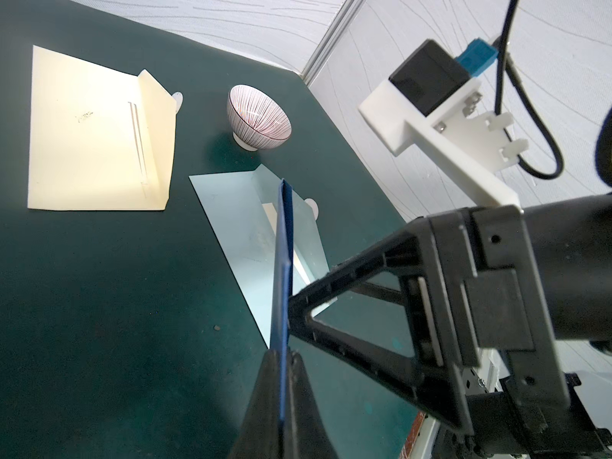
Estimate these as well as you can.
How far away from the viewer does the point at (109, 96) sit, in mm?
300

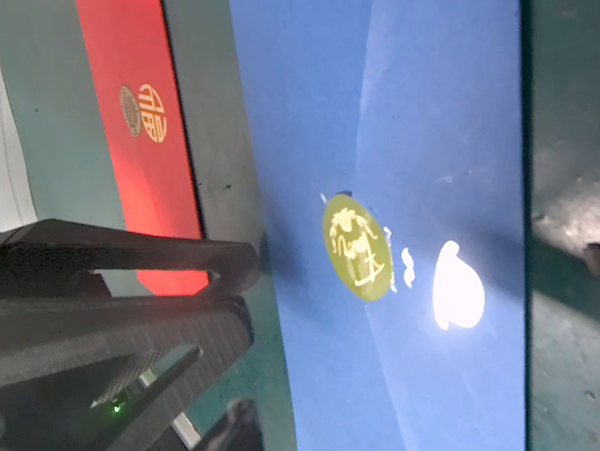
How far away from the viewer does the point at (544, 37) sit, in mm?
77

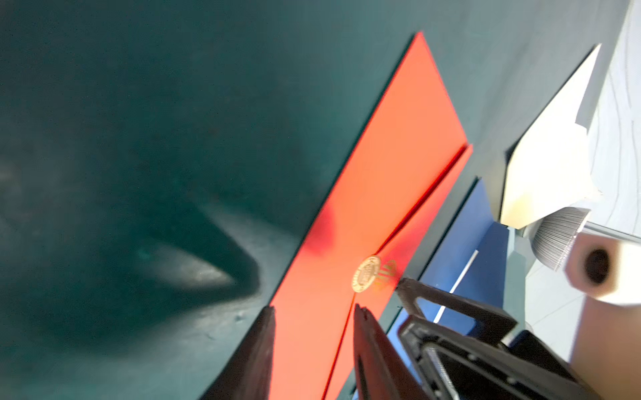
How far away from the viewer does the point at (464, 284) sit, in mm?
265

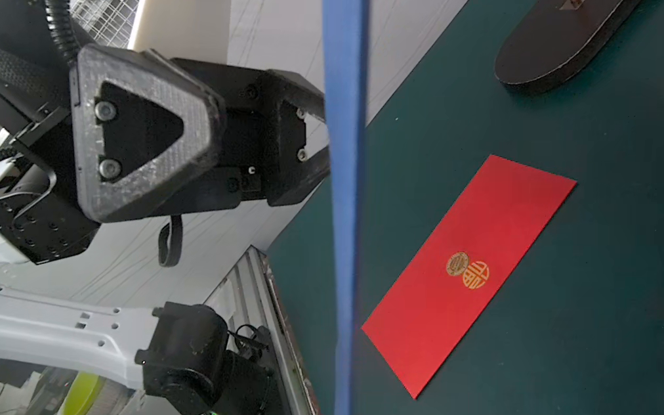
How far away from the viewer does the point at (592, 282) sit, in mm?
311

